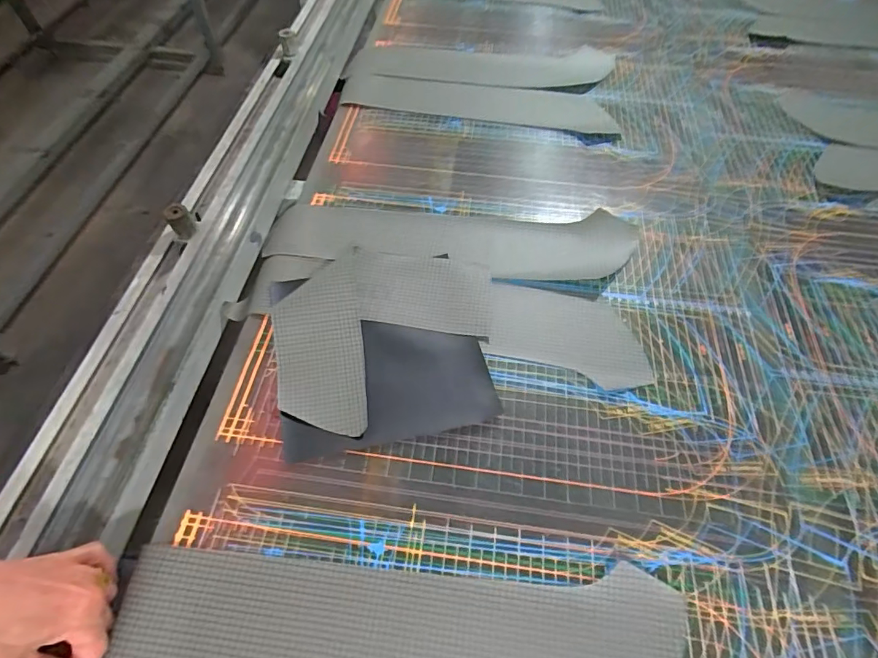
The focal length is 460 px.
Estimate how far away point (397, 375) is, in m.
0.452
